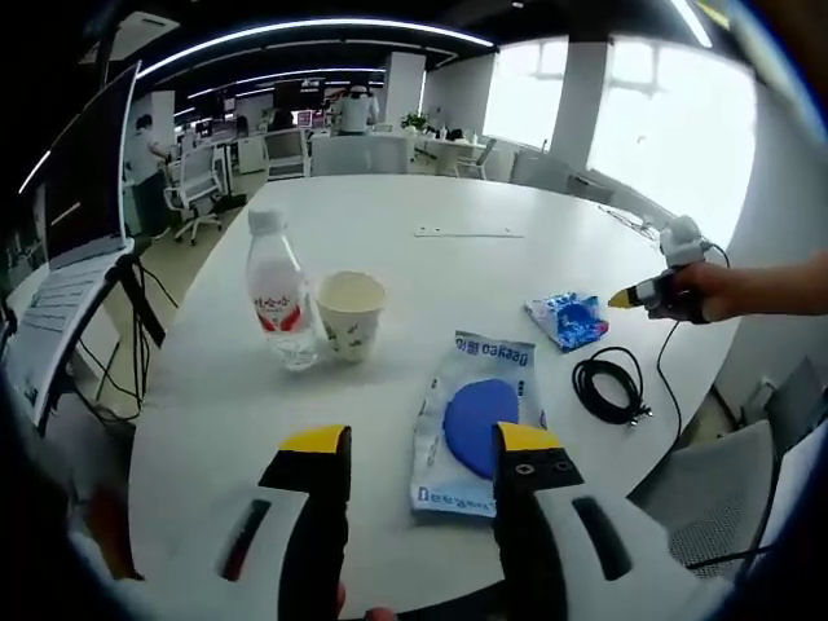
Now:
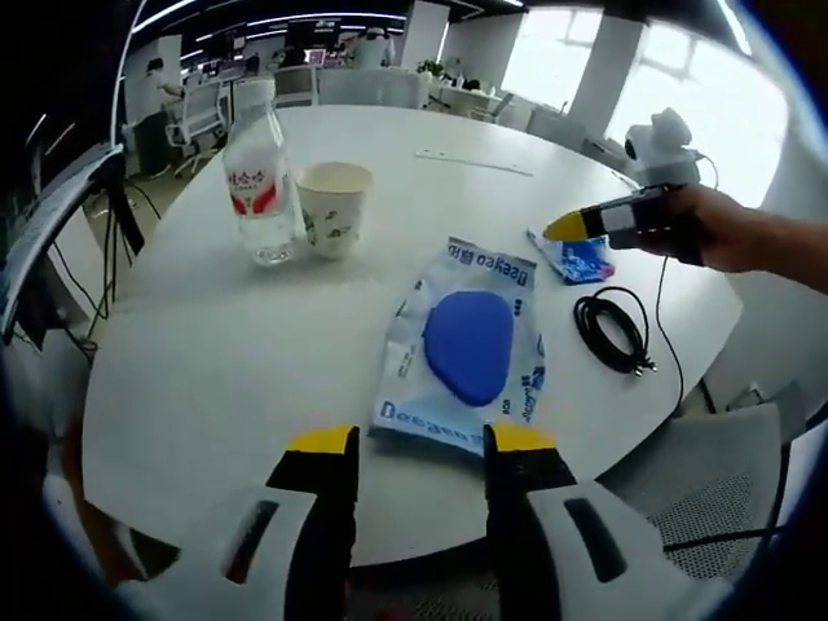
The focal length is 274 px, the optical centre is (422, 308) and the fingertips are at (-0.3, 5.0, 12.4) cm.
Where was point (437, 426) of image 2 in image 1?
[464, 501]
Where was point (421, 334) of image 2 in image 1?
[441, 426]
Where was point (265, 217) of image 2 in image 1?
[292, 333]
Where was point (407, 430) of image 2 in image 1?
[440, 508]
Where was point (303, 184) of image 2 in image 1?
[322, 301]
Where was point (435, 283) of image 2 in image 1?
[448, 379]
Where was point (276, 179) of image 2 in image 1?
[299, 301]
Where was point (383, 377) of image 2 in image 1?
[415, 468]
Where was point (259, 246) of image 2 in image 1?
[284, 350]
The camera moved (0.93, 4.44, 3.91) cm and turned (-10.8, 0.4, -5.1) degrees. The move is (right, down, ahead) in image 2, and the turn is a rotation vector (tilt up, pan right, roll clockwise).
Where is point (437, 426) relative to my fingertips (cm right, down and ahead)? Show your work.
Same point in image 1: (464, 501)
Lens distortion: too large to triangulate
Depth by eye: about 16.2 cm
Right of the camera: about 1.0 cm
Down from the camera: about 7.4 cm
Offset = (right, down, depth) - fingertips = (1.0, 7.4, 16.2) - (-0.3, 5.0, 12.4) = (1.3, 2.4, 3.8) cm
Would the fingertips close on that exact spot? no
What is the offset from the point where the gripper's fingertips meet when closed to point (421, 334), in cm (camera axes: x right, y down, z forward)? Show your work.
Same point in image 1: (441, 426)
Lens distortion: too large to triangulate
Depth by eye: about 21.4 cm
Right of the camera = (x - centre x) * depth / focal length = (421 - 422) * 21.4 / 274 = -0.1 cm
Down from the camera = (y - centre y) * depth / focal length = (334 - 308) * 21.4 / 274 = 2.0 cm
Offset = (right, down, depth) - fingertips = (-0.1, 2.0, 21.4) - (-0.3, 5.0, 12.4) = (0.2, -3.0, 9.0) cm
Would the fingertips close on that exact spot? no
